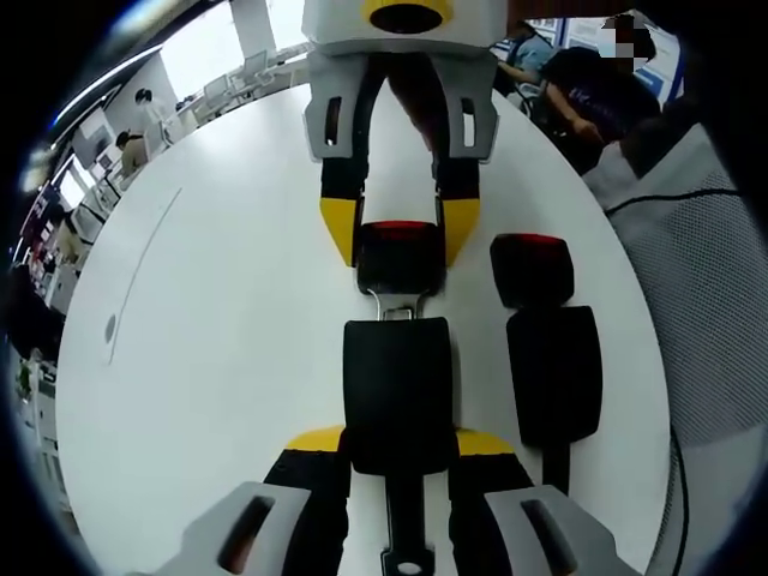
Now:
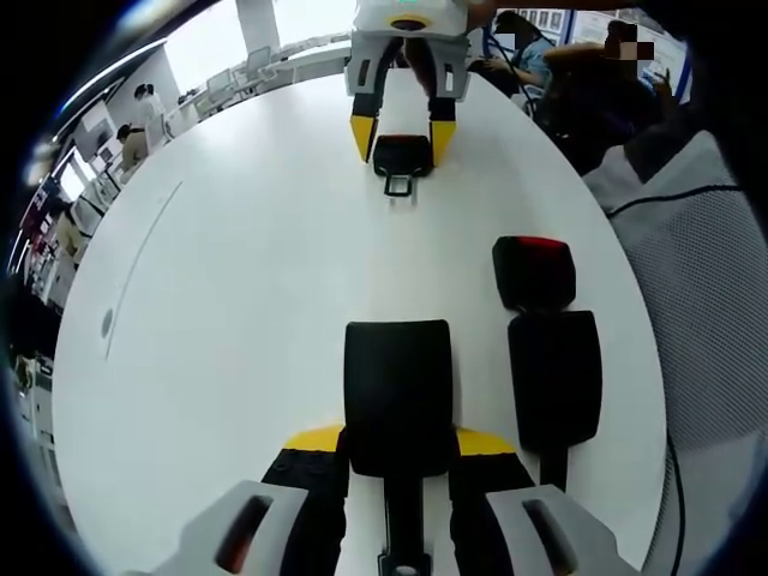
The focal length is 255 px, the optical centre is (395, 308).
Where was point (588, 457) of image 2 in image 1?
[591, 454]
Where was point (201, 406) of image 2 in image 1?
[203, 408]
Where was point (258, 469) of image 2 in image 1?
[261, 470]
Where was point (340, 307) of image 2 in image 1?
[338, 310]
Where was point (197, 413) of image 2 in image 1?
[200, 415]
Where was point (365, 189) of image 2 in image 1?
hidden
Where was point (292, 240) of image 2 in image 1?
[291, 244]
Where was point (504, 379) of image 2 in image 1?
[504, 377]
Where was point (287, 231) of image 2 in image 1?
[286, 234]
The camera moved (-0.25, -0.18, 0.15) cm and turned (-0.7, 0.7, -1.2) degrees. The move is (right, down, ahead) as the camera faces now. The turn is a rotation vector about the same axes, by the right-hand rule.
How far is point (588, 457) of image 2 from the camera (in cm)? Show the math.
Same point in image 1: (591, 454)
Lens distortion: too large to triangulate
Depth by eye ≈ 11.0 cm
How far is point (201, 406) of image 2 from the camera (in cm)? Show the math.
Same point in image 1: (203, 408)
Lens distortion: too large to triangulate
Depth by eye ≈ 13.2 cm
